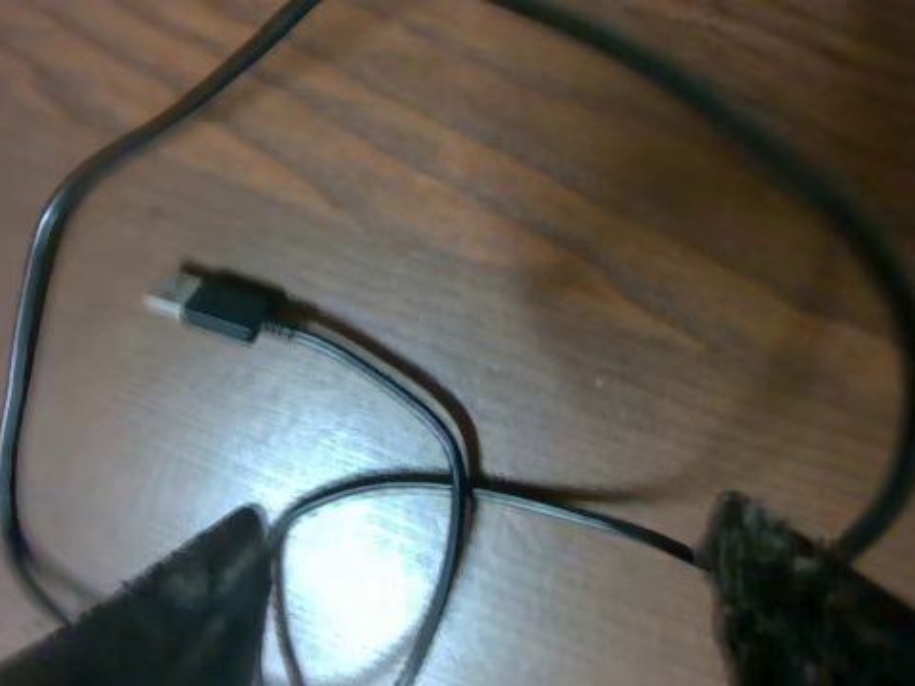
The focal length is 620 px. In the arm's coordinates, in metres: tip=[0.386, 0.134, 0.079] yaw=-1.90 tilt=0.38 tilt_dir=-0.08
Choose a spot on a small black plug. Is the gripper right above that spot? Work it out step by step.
Small black plug: pixel (223, 307)
Going straight down, the gripper lands at: (504, 441)
Offset right in the picture ≈ -0.082 m
Offset up in the picture ≈ 0.037 m
Picture right, in the arm's axes = (cos(yaw), sin(yaw)) = (cos(-1.90), sin(-1.90)) = (-0.323, -0.946)
Picture up, in the arm's axes = (-sin(yaw), cos(yaw)) = (0.946, -0.323)
Move = offset right × picture right + offset up × picture up = -0.082 × (-0.323, -0.946) + 0.037 × (0.946, -0.323) = (0.061, 0.066) m
Target = tip + move = (0.386, 0.134) + (0.061, 0.066) = (0.447, 0.200) m
Distance to move = √(0.061² + 0.066²) = 0.090 m
Lined up (within 0.02 m)? 0.090 ≥ 0.02, so no
